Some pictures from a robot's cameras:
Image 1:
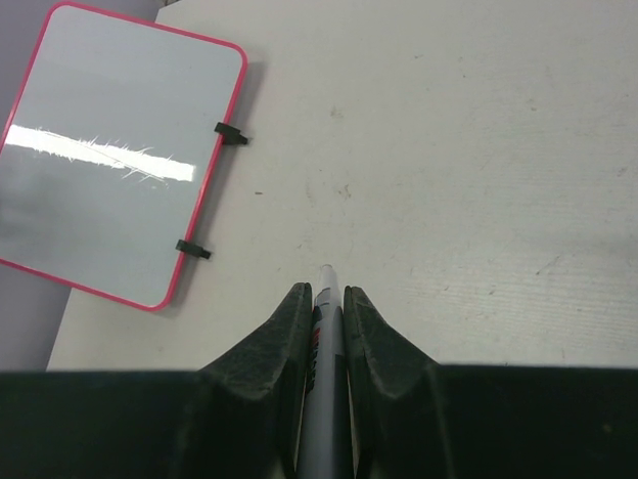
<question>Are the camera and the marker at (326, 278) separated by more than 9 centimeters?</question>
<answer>yes</answer>
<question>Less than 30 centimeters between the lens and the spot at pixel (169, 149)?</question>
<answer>no</answer>
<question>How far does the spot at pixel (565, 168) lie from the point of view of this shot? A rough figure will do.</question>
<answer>approx. 33 centimeters</answer>
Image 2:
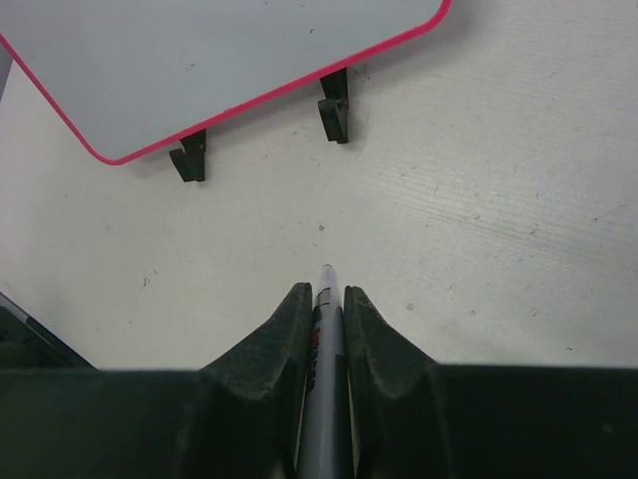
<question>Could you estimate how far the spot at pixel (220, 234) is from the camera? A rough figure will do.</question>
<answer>approx. 40 centimeters</answer>
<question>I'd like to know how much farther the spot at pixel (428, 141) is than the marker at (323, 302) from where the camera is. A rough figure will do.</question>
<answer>approx. 19 centimeters</answer>
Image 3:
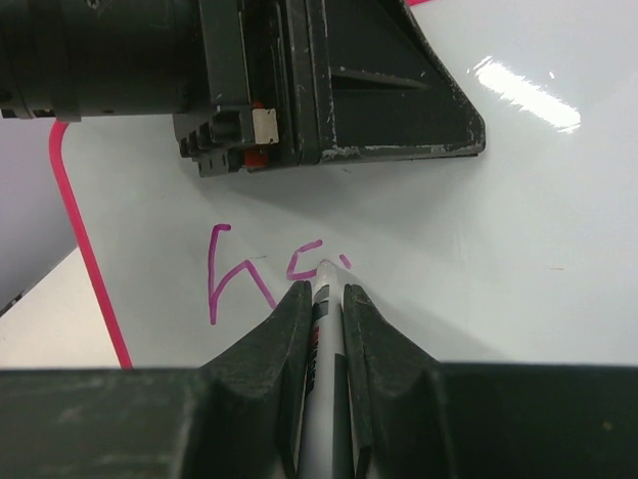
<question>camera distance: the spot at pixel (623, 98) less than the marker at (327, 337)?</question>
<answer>no</answer>
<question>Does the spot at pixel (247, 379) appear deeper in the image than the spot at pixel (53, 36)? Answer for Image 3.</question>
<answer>no</answer>
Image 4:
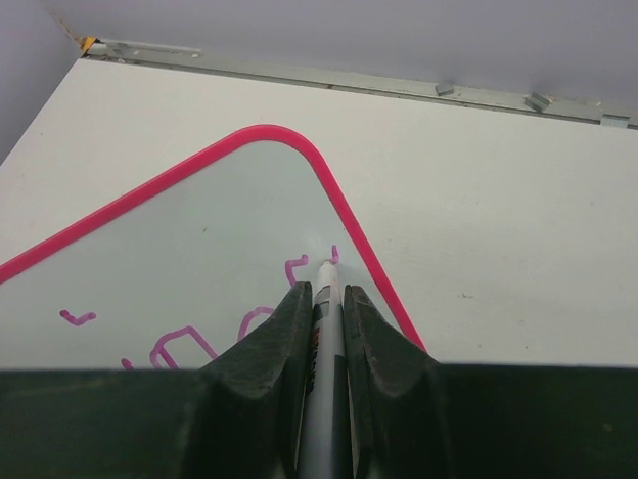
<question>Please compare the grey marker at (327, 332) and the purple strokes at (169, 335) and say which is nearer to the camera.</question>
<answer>the grey marker</answer>
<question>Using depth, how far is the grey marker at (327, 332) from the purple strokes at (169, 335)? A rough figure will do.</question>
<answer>approx. 10 centimeters</answer>
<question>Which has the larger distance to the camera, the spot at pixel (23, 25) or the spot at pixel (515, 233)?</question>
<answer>the spot at pixel (23, 25)</answer>
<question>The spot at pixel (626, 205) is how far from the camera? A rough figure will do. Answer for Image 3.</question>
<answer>approx. 16 centimeters</answer>
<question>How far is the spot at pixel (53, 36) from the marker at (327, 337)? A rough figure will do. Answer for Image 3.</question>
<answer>approx. 10 centimeters</answer>
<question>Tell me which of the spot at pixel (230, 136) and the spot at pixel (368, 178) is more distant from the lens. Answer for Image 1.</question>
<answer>the spot at pixel (230, 136)</answer>
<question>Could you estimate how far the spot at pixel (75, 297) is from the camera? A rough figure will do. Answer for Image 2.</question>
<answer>approx. 49 centimeters</answer>
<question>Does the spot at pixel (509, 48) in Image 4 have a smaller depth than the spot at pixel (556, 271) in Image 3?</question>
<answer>no</answer>
